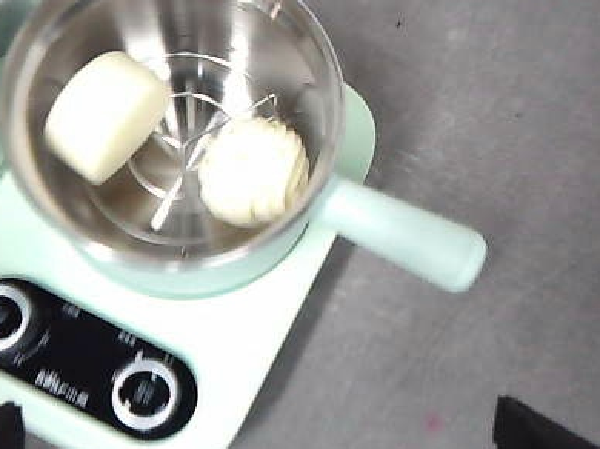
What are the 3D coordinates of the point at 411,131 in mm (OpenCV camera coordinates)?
(74, -62, 471)

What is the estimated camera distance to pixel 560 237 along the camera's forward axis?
18.12 inches

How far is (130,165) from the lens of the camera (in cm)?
34.6

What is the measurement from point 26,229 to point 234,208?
131 mm

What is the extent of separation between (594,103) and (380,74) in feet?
0.479

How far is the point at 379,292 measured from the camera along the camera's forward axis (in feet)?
1.440

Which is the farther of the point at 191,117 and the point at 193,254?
the point at 191,117

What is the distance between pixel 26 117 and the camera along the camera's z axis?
0.309 meters

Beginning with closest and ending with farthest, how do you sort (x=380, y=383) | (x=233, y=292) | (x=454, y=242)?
(x=454, y=242) < (x=233, y=292) < (x=380, y=383)

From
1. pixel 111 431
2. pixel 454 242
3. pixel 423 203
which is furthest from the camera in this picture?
pixel 423 203

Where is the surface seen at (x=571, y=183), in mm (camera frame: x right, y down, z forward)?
(178, -26, 471)

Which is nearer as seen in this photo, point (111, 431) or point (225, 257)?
point (225, 257)

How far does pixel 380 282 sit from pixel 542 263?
0.105 metres

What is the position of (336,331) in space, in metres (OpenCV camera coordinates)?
(0.022, 0.067, 0.430)

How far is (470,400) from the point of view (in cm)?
42.6

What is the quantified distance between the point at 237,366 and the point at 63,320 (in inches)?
3.74

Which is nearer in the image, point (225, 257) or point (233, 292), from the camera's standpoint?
point (225, 257)

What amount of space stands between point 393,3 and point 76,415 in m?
0.342

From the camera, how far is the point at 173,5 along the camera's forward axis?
331 millimetres

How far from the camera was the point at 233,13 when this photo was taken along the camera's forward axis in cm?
32.7

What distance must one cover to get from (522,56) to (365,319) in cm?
21.5

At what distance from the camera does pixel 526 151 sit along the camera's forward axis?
47.5 centimetres

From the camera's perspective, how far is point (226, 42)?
0.340 m
